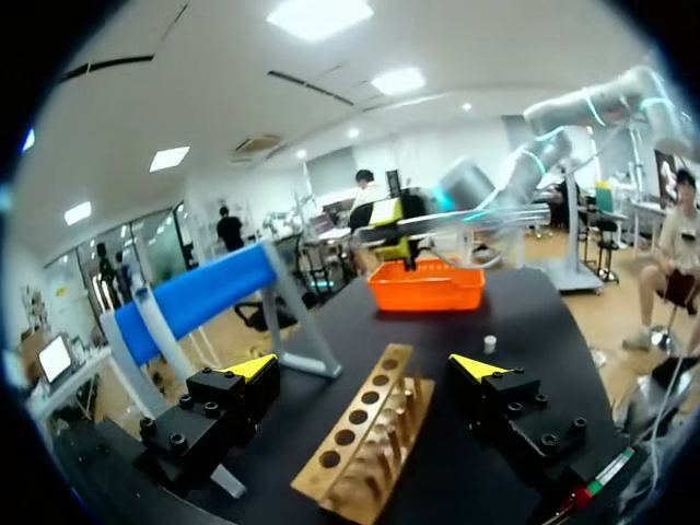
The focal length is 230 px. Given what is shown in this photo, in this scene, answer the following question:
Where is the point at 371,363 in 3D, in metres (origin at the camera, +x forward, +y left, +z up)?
(0.426, -0.019, -0.174)

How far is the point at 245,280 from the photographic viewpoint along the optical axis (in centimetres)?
31.5

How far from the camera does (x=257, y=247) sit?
350 millimetres

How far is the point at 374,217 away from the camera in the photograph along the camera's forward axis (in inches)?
8.68

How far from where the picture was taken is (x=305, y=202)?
3.48 metres

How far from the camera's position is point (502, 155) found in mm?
3875

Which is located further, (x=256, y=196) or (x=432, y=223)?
(x=256, y=196)

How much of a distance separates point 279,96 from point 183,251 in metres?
4.35

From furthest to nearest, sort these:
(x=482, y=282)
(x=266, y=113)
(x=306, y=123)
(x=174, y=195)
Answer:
(x=174, y=195)
(x=306, y=123)
(x=266, y=113)
(x=482, y=282)

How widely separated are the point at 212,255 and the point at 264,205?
1.76m

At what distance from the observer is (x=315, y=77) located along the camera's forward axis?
1.90 meters

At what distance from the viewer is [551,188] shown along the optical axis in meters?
3.21

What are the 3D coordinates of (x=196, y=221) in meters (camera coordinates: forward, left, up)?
(3.648, 3.246, 1.025)

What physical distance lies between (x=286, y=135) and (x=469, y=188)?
168.96 inches

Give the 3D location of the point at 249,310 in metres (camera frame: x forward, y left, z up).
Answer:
(3.058, 1.610, -0.527)

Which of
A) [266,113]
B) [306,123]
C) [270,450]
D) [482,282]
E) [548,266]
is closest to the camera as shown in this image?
[270,450]

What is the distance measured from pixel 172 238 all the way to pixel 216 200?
66.90 inches

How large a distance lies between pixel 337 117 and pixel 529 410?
171.25 inches

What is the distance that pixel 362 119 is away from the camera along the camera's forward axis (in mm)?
3549

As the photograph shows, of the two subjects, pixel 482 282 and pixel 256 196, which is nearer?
pixel 482 282

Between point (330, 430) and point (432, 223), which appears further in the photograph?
point (330, 430)

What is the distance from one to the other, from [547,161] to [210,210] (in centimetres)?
503.4

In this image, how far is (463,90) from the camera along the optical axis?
252.8 cm
